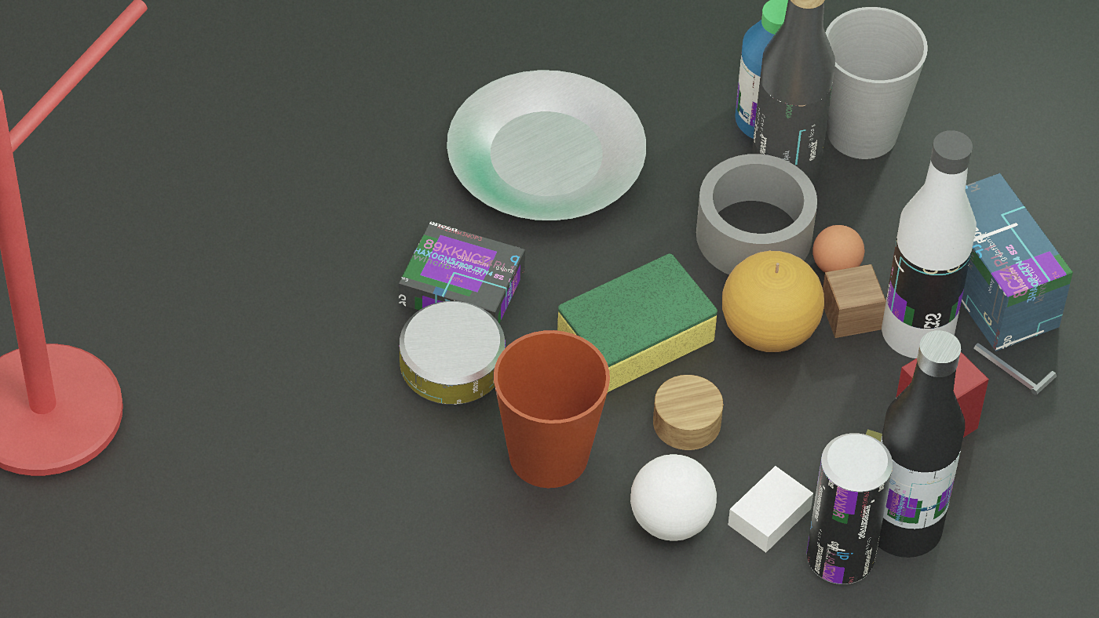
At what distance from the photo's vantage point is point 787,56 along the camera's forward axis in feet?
8.235

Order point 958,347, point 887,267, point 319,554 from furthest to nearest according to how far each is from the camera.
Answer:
point 887,267
point 319,554
point 958,347

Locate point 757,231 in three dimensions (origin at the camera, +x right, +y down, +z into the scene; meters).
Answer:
(0.175, -0.065, 2.605)

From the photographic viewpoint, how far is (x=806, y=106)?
254.1 cm

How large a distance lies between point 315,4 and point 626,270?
0.405m

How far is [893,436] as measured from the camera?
7.556 ft

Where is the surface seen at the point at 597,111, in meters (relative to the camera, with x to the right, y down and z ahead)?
(0.042, -0.171, 2.670)

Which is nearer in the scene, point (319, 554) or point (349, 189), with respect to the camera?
point (319, 554)

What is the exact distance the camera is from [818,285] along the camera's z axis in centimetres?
249.4

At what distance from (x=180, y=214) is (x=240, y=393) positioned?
19.6 centimetres

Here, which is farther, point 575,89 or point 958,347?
point 575,89

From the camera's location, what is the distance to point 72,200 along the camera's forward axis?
2.609m

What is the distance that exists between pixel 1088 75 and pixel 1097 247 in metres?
0.196

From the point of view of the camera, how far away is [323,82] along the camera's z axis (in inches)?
106.22

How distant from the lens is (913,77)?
257.6 cm

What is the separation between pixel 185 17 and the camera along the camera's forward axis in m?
2.742

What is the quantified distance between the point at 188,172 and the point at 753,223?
482 millimetres
